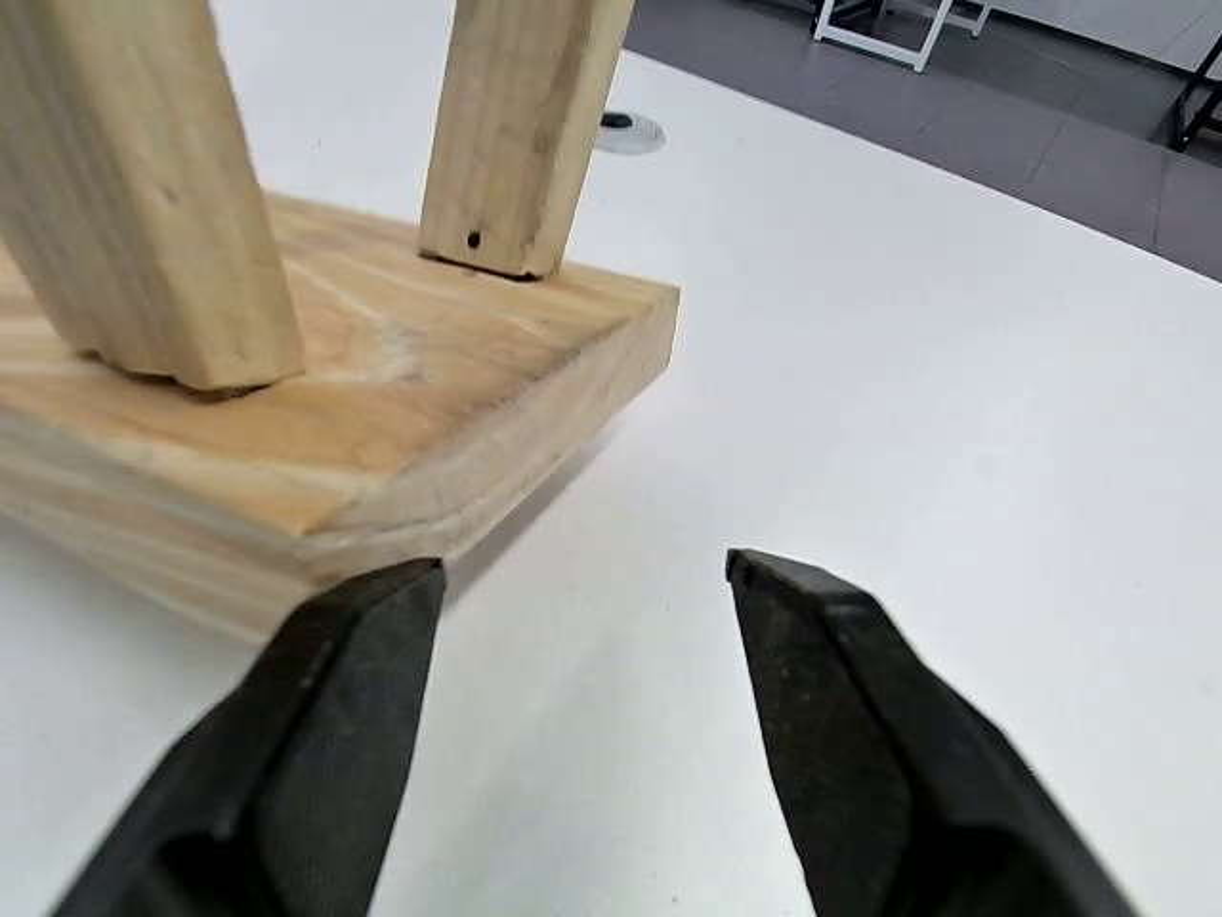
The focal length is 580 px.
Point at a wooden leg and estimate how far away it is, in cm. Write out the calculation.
Position in the image: (531, 62)
Edge pixels: (439, 115), (592, 142)
Apparent size = sqrt((592 - 439)^2 + (142 - 115)^2) = 155 px
Actual size: about 4.5 cm
Distance = focal length * actual size / apparent size = 580 * 4.5 / 155 = 16.8 cm
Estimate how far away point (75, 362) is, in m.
0.110
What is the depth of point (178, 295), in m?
0.096
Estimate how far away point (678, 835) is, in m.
0.134
